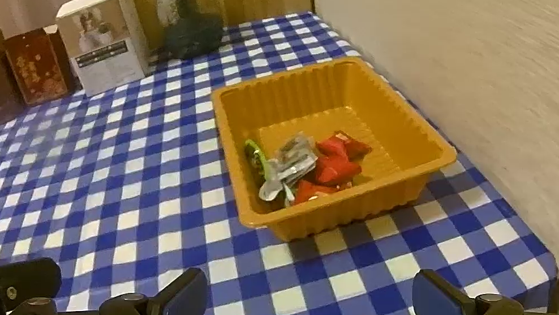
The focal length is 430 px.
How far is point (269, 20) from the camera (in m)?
0.919
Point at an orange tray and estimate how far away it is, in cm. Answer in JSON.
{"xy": [430, 144], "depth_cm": 42.0}
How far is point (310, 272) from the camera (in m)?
0.388
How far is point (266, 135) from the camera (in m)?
0.572
